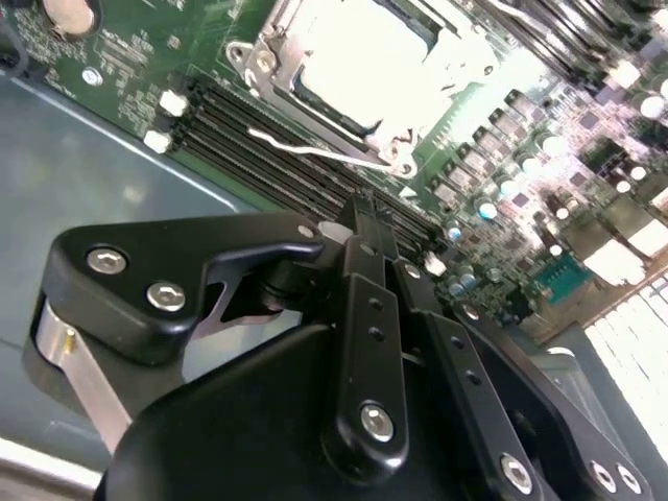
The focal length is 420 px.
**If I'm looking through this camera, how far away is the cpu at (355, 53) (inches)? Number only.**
6.7

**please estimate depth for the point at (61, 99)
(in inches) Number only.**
7.6

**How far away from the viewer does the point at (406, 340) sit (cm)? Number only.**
10.0

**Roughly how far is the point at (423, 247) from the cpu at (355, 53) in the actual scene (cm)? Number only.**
10.3

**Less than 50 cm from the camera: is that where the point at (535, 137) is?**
yes

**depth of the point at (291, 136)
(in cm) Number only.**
19.8

